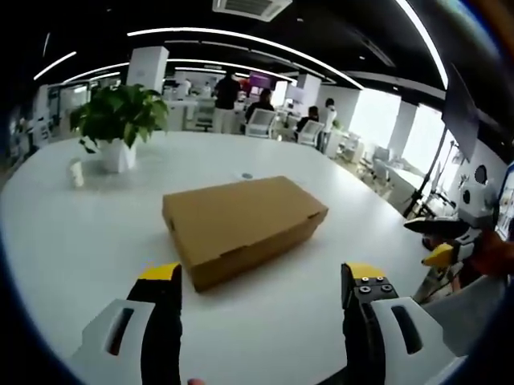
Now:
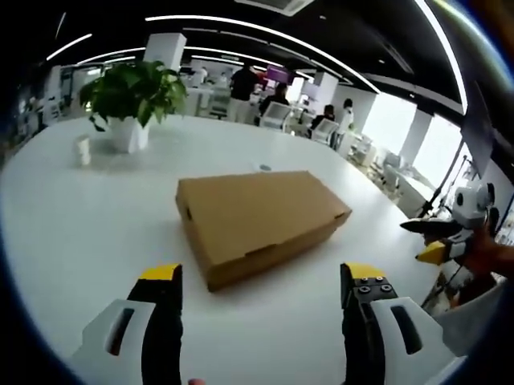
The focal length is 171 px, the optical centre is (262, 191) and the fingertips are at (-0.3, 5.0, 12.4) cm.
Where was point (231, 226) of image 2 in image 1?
[209, 232]
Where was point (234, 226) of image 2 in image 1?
[212, 232]
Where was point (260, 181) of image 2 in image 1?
[240, 190]
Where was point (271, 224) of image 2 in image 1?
[245, 227]
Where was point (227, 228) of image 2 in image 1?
[206, 234]
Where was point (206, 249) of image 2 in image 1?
[187, 253]
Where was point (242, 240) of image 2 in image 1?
[218, 243]
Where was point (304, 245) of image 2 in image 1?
[284, 244]
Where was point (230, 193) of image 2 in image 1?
[208, 204]
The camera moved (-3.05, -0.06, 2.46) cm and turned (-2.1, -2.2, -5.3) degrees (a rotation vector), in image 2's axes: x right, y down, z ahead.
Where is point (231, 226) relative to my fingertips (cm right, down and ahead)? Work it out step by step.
Same point in image 1: (209, 232)
Lens distortion: too large to triangulate
Depth by eye ≈ 20.3 cm
Right of the camera = (x - centre x) × depth / focal length = (231 - 262) × 20.3 / 171 = -3.7 cm
Down from the camera = (y - centre y) × depth / focal length = (226 - 191) × 20.3 / 171 = 4.2 cm
Offset = (right, down, depth) - fingertips = (-3.7, 4.2, 20.3) - (-0.3, 5.0, 12.4) = (-3.4, -0.8, 7.9) cm
Would closing now pinch that exact spot? no
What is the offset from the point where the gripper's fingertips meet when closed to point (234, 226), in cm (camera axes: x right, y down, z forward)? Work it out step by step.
Same point in image 1: (212, 232)
Lens distortion: too large to triangulate
Depth by eye ≈ 20.5 cm
Right of the camera = (x - centre x) × depth / focal length = (234 - 262) × 20.5 / 171 = -3.4 cm
Down from the camera = (y - centre y) × depth / focal length = (226 - 191) × 20.5 / 171 = 4.2 cm
Offset = (right, down, depth) - fingertips = (-3.4, 4.2, 20.5) - (-0.3, 5.0, 12.4) = (-3.1, -0.8, 8.1) cm
Would closing now pinch that exact spot? no
